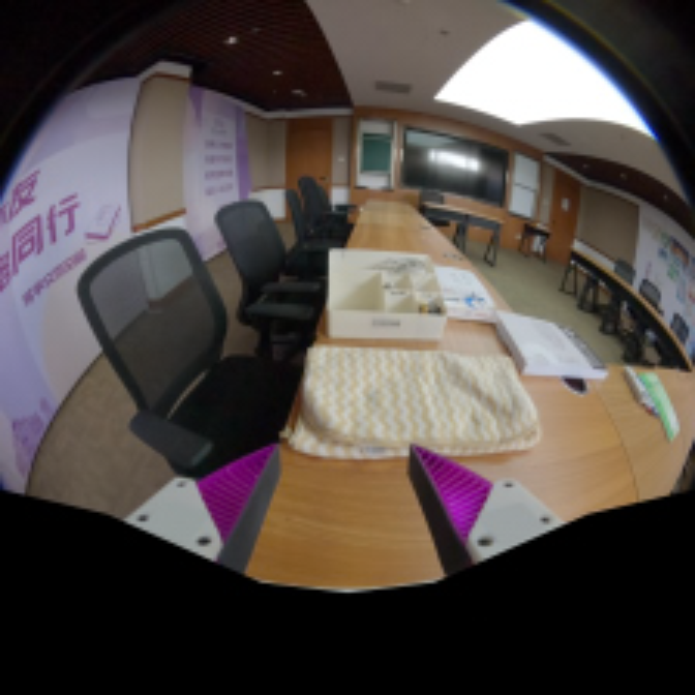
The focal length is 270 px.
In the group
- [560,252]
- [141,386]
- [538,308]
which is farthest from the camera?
[560,252]

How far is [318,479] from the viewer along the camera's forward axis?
0.263 m

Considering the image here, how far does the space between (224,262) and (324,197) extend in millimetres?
1534

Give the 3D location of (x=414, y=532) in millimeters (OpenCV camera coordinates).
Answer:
(65, 182, 214)

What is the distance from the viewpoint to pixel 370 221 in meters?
1.486

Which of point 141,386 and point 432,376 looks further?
point 141,386

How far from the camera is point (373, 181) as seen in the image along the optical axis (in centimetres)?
459.1

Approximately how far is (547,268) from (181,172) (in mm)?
6209

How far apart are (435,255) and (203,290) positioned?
85.2cm

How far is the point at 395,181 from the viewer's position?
453.5 cm

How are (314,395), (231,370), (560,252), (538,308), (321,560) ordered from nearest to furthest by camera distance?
1. (321,560)
2. (314,395)
3. (231,370)
4. (538,308)
5. (560,252)

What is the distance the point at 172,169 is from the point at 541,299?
4364mm

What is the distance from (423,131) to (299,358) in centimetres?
505.1

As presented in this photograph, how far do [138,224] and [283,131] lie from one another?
4137mm

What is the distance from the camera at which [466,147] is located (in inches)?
152.30

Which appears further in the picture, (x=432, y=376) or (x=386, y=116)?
(x=386, y=116)

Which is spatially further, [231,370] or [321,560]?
[231,370]

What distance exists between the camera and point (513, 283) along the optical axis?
305.3cm

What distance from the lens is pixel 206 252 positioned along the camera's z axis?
2.986 m

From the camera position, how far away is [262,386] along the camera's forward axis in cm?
81.7

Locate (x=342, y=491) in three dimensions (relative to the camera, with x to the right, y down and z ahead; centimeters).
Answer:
(-0.5, 15.0, 25.2)

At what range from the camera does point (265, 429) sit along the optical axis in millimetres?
681

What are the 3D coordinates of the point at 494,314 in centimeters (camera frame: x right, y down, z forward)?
(33.4, -7.2, 55.1)
